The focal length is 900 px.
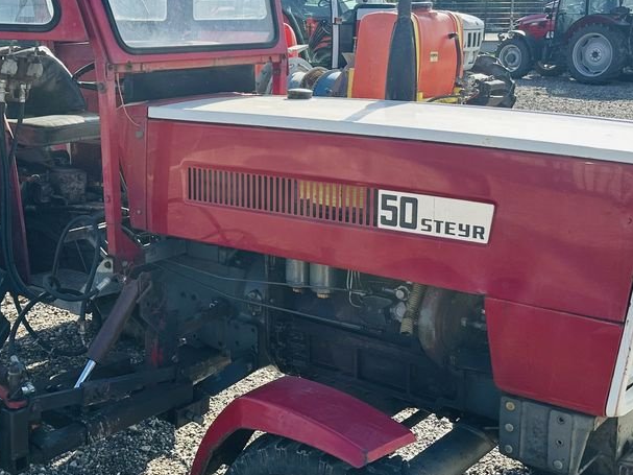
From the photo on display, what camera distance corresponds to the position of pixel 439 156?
255cm

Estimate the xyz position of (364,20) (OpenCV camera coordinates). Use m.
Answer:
(0.38, -1.73, 7.29)

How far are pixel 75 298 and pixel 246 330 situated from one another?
63cm

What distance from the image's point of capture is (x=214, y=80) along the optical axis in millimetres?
3534

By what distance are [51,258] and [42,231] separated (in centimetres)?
12

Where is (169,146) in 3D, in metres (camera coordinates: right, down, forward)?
(-0.50, -0.31, 3.03)

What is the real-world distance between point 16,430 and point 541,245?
63.7 inches

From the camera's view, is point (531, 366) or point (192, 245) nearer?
point (531, 366)

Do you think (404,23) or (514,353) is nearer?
(514,353)

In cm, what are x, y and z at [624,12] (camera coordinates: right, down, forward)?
(574, -427, 1787)

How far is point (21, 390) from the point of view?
273 cm

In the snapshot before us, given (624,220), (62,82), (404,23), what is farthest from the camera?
(404,23)

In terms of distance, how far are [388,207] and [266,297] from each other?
0.68 meters

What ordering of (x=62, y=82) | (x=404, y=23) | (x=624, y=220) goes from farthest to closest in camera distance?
(x=404, y=23)
(x=62, y=82)
(x=624, y=220)

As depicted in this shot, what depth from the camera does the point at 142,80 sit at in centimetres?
321

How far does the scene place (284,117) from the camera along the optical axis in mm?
2818

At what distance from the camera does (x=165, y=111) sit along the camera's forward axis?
3010 mm

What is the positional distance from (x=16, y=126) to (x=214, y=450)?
1.34 m

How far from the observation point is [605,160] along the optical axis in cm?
235

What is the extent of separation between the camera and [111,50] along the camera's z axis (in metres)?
2.92

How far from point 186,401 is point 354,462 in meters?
0.99

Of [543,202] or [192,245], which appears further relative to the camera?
[192,245]

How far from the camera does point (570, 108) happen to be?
14816 mm
